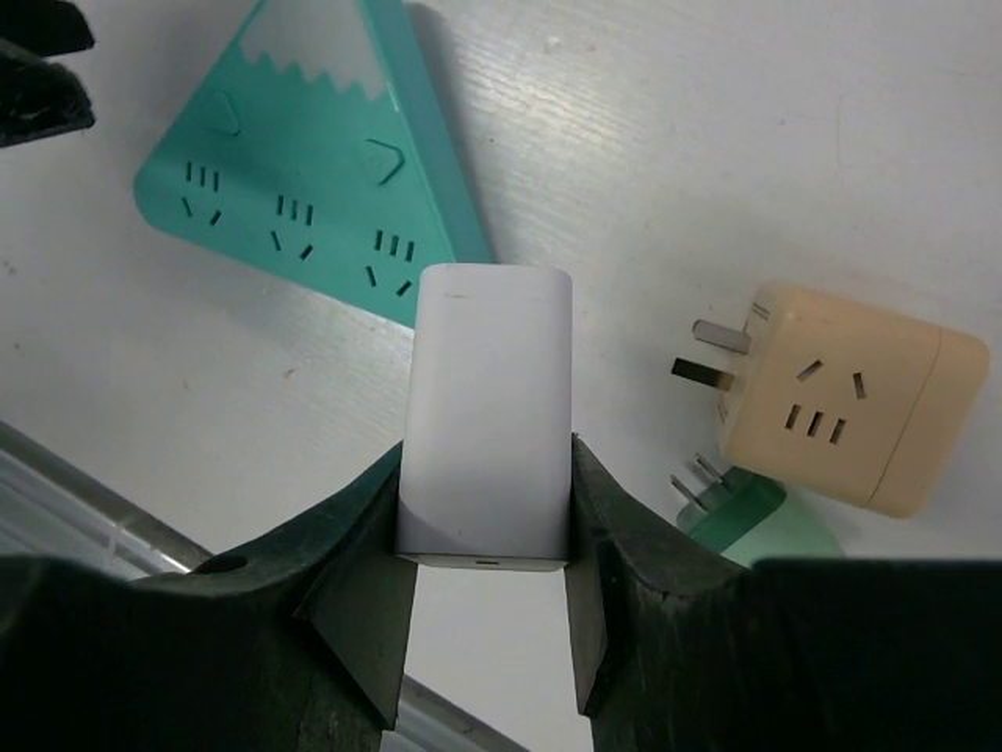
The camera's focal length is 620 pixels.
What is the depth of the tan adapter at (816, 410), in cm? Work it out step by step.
Real span ~ 5.4 cm
Endpoints: (792, 483), (853, 301)
Span in the image = sqrt((853 - 792)**2 + (483 - 301)**2) = 192 px
Distance = focal length * real span / span in the image = 620 * 5.4 / 192 = 17.4 cm
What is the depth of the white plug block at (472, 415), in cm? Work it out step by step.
Real span ~ 3.0 cm
Endpoints: (407, 412), (571, 421)
Span in the image = sqrt((571 - 407)**2 + (421 - 412)**2) = 164 px
Distance = focal length * real span / span in the image = 620 * 3.0 / 164 = 11.3 cm
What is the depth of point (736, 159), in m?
0.218
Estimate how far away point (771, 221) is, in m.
0.219
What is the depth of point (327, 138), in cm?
21.0
